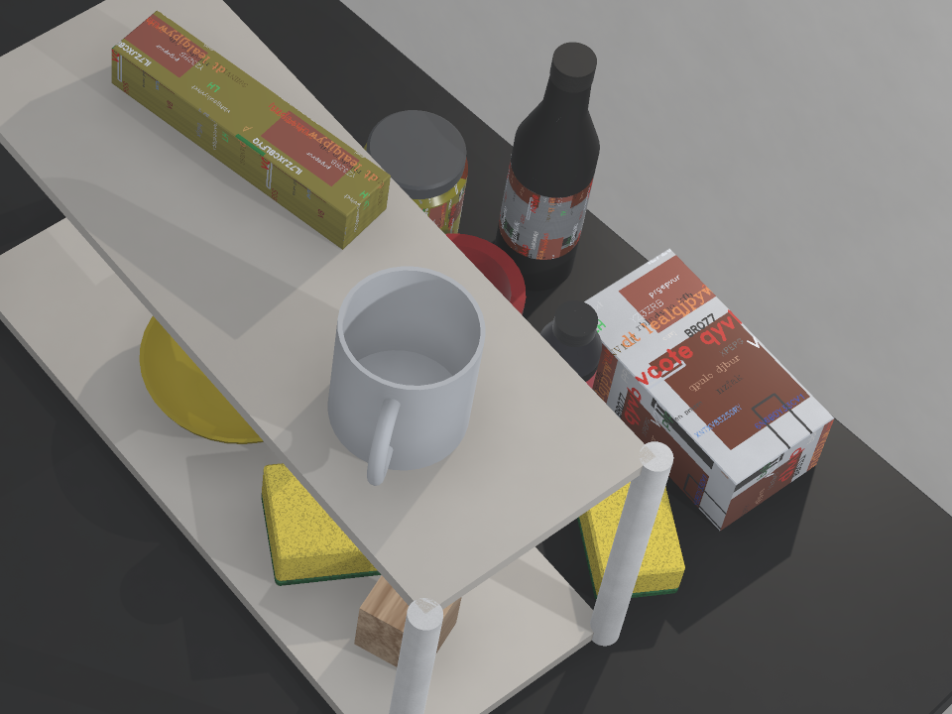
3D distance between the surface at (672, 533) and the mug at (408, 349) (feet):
1
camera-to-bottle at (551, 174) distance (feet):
7
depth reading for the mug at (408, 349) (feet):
6
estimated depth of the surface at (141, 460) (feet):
7
